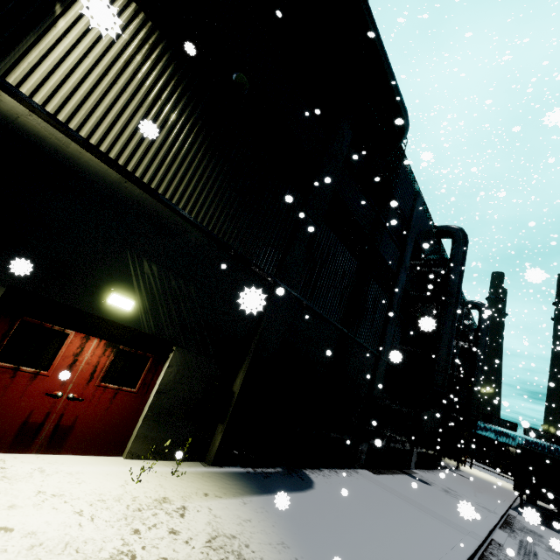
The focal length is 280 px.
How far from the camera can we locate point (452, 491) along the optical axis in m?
15.2

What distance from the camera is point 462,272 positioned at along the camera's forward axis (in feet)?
59.3

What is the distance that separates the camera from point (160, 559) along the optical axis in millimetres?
3416

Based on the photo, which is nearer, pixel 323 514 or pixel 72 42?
pixel 72 42

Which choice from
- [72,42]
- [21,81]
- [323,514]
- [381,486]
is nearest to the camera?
[21,81]

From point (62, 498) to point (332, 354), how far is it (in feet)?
28.1

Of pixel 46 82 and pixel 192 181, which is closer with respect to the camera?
pixel 46 82

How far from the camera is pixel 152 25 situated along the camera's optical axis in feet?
18.2

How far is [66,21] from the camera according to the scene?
4578mm

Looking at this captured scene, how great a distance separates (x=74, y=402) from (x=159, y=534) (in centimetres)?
263

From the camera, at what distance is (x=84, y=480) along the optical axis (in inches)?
172

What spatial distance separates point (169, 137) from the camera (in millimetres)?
5879

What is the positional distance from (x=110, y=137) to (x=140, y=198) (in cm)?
111

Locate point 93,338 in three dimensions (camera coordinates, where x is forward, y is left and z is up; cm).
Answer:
(512, 342, -107)

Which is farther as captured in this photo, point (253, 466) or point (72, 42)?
point (253, 466)

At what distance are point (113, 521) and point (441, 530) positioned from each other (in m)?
9.31

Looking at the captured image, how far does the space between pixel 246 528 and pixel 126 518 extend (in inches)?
78.1

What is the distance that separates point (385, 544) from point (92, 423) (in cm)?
657

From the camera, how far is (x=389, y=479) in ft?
40.9

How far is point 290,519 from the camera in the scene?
561 cm

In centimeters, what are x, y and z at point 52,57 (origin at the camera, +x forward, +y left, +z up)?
(447, 364, 355)

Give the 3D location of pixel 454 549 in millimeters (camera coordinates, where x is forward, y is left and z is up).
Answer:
(7133, -4447, -6876)

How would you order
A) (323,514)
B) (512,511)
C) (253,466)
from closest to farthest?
(323,514), (253,466), (512,511)
